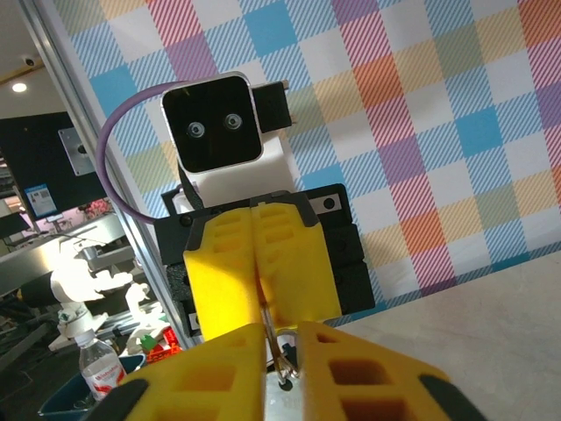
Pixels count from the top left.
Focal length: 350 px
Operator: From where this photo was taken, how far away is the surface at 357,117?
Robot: 72.5cm.
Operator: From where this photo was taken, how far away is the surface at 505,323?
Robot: 59.2cm.
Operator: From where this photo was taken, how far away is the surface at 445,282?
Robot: 80.8cm.
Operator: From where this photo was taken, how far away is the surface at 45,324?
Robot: 391.3cm.
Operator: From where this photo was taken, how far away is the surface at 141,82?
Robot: 70.8cm.
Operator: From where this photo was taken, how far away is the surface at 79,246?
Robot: 94.7cm.
